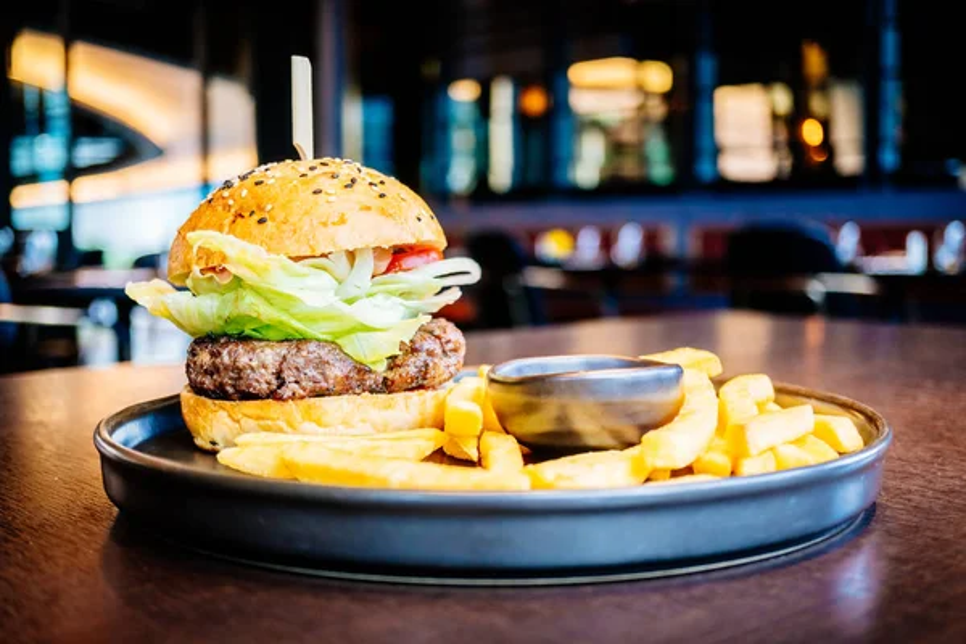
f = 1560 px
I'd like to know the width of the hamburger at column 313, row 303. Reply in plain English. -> The hamburger at column 313, row 303 is roughly 110 millimetres across.
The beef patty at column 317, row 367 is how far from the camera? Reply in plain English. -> The range from the camera to the beef patty at column 317, row 367 is 627 millimetres.
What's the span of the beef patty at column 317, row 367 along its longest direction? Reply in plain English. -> The longest visible dimension of the beef patty at column 317, row 367 is 111 millimetres.
